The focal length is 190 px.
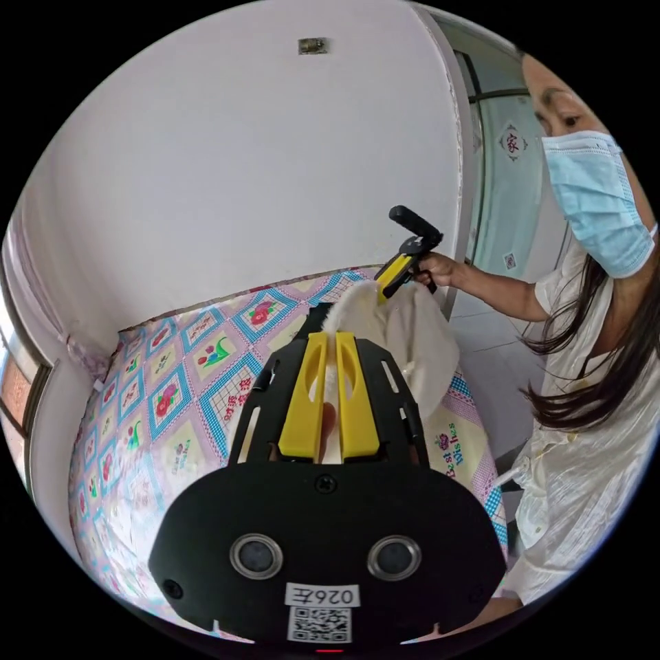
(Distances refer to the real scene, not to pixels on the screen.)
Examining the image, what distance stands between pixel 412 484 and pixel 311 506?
0.03 metres

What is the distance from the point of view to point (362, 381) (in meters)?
0.09

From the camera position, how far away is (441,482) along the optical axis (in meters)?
0.04

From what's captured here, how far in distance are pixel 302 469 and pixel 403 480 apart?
1.20 inches

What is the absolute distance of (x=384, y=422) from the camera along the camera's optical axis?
0.231ft

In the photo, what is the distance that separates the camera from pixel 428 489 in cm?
4.3

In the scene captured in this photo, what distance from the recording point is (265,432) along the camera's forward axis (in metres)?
0.07

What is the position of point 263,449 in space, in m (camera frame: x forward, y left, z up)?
(0.061, 0.025, -0.041)

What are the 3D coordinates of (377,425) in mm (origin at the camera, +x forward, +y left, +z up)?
(69, -17, -35)

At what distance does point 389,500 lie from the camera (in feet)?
0.14

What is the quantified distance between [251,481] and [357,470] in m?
0.03

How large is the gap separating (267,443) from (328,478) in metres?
0.03

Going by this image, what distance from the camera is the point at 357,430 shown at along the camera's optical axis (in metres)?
0.07

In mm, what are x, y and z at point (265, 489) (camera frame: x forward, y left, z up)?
(44, 19, -44)

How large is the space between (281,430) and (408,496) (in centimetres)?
5.0

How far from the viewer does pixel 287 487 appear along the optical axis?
4.5 centimetres

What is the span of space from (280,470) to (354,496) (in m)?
0.02

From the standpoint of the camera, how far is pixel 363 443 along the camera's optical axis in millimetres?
64
